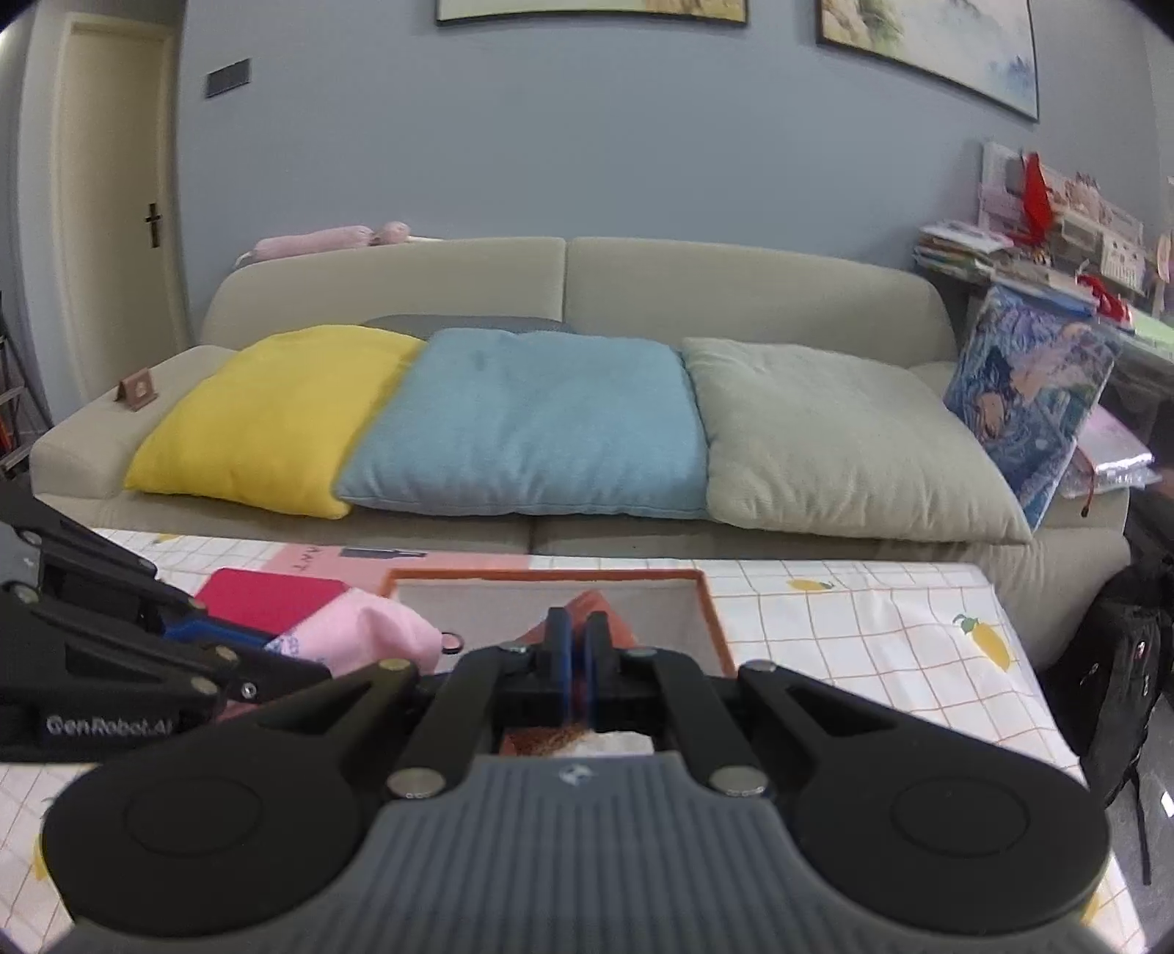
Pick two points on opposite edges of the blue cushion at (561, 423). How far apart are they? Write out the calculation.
Actual size ≈ 39.6 cm
Opposite edges: (373, 421), (702, 425)
Apparent size = √((702 - 373)² + (425 - 421)²) = 329 px
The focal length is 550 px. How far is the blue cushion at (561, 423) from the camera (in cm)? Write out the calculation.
Depth = focal length × actual size / apparent size = 550 × 39.6 / 329 = 66.2 cm
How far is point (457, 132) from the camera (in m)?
1.153
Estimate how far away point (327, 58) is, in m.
1.021
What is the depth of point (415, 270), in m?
1.185
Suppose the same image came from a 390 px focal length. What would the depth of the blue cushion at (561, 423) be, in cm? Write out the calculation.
Depth = focal length × actual size / apparent size = 390 × 39.6 / 329 = 46.9 cm
